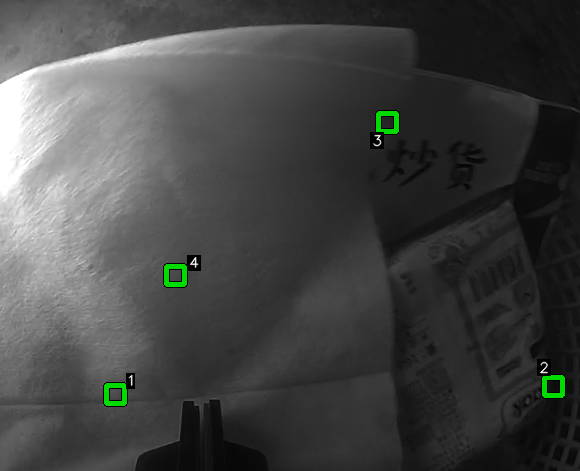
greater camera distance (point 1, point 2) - Point 2
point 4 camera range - 11 centimeters
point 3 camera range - 12 centimeters
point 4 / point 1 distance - 4 centimeters
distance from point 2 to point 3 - 15 centimeters
